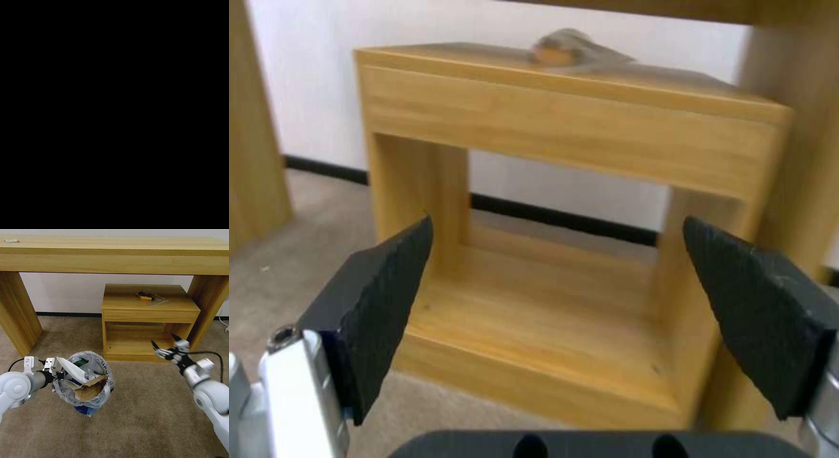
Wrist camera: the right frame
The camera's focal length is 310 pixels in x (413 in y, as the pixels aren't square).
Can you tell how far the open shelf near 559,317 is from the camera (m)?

0.69m

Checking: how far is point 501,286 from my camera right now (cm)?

76cm

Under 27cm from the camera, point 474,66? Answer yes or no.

no

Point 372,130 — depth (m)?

0.48m

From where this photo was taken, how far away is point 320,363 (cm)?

7cm

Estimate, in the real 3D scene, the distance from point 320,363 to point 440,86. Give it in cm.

42cm

